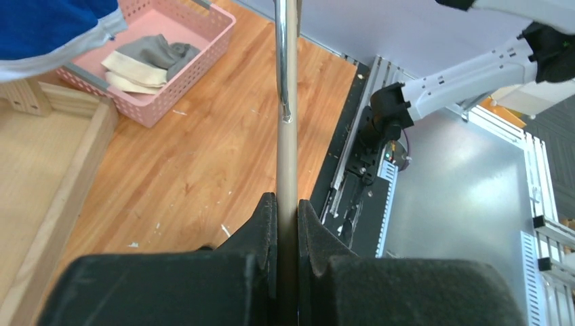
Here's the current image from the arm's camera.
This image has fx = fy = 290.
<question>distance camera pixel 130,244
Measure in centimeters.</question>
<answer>42.8 centimeters from the camera.</answer>
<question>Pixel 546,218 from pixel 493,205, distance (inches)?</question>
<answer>That's roughly 5.5 inches.</answer>
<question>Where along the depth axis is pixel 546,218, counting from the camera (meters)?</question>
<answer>The depth is 0.702 meters.</answer>
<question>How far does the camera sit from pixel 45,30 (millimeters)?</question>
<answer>I'd say 211 millimeters.</answer>
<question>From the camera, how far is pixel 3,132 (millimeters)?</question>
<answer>Close to 440 millimeters.</answer>
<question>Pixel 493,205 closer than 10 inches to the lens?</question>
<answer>no</answer>
